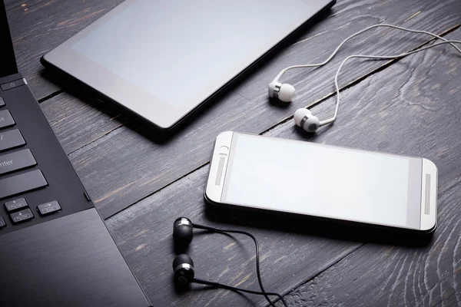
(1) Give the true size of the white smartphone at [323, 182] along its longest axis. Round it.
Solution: 14 centimeters.
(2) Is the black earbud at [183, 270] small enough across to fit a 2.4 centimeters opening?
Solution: Yes.
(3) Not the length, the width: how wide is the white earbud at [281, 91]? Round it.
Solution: 1 centimeter.
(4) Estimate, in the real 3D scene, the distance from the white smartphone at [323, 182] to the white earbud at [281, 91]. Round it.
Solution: 8 centimeters.
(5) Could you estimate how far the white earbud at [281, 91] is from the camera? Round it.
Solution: 60 centimeters.
